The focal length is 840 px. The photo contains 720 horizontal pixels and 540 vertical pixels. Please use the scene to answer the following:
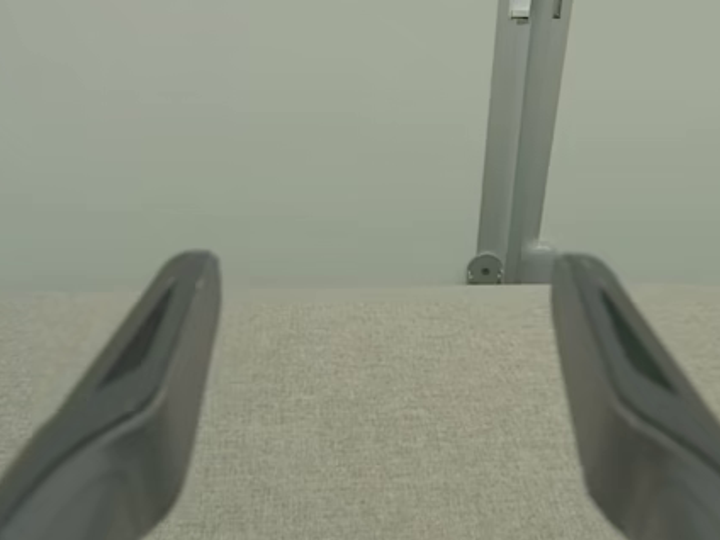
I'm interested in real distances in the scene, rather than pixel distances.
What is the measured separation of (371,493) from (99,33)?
1.710 feet

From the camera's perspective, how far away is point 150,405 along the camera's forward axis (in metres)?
0.081

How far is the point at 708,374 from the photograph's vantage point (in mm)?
413

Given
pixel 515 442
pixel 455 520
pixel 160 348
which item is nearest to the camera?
pixel 160 348

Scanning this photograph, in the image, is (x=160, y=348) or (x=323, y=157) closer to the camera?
(x=160, y=348)

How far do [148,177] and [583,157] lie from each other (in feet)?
1.359

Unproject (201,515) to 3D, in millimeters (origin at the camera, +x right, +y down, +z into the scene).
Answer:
(-61, 93, 319)

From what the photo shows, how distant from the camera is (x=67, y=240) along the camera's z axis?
78.4cm

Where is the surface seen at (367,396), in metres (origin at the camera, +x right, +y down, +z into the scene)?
(0.004, 0.059, 0.389)

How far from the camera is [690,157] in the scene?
0.807 metres

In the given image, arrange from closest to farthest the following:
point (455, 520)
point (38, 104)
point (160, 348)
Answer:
point (160, 348)
point (455, 520)
point (38, 104)

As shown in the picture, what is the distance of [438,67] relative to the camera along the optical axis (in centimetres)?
73.4

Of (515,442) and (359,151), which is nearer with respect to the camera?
(515,442)

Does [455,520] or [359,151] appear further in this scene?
[359,151]

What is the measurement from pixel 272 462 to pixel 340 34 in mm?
467

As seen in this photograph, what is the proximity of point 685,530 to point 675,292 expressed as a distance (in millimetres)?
470

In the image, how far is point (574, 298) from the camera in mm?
97

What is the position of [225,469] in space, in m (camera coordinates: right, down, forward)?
(-0.055, 0.081, 0.341)

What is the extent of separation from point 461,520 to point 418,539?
2.0 centimetres

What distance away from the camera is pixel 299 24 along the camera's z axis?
70.8 cm

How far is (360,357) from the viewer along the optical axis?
0.421 m

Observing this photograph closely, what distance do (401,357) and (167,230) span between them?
1.395 feet

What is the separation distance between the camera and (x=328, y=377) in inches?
15.80
